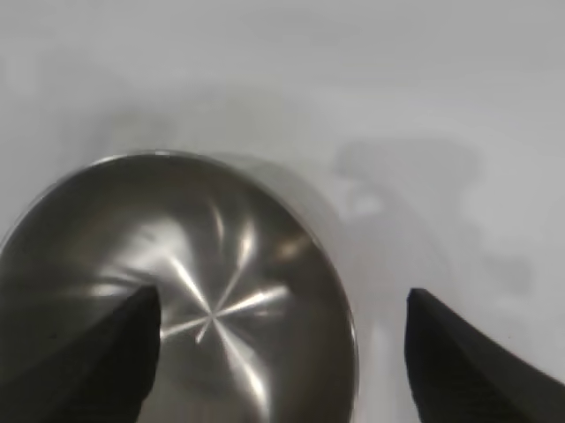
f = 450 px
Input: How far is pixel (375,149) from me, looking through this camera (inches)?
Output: 13in
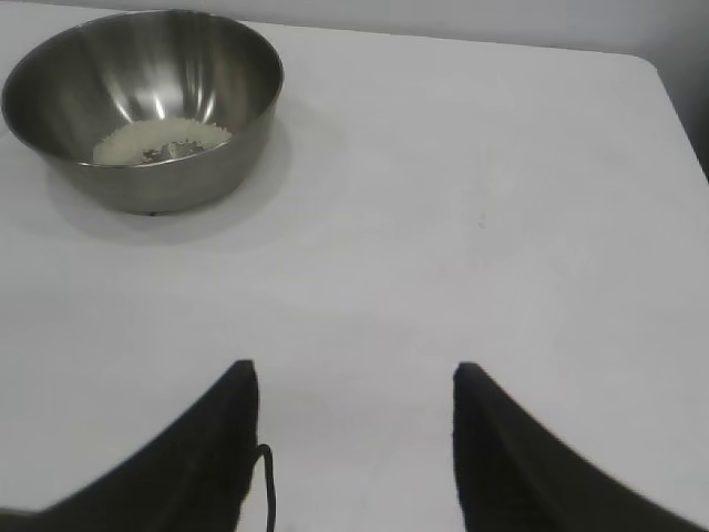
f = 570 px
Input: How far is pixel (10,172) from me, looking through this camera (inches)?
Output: 19in
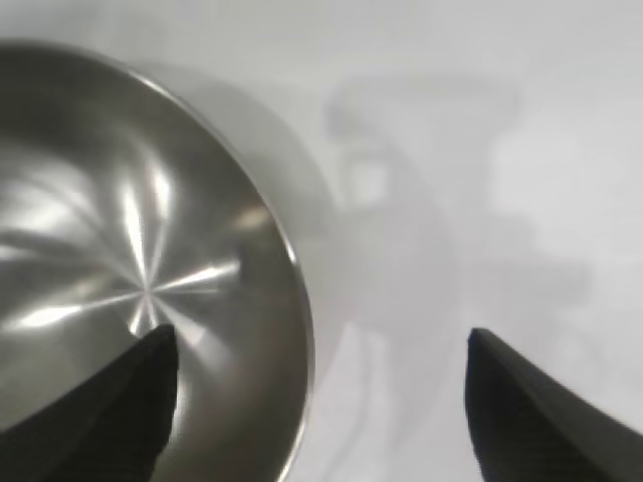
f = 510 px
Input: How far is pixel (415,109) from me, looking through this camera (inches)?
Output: 11in
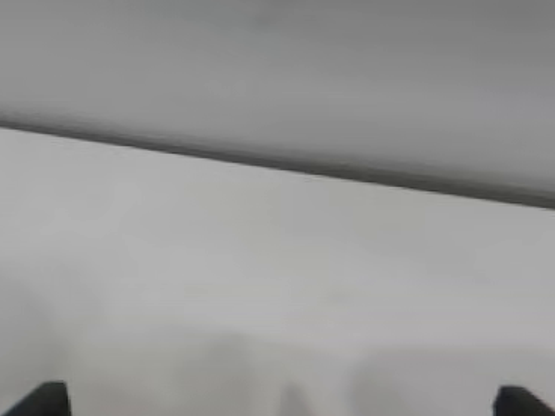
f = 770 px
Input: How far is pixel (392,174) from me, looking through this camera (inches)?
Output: 15in
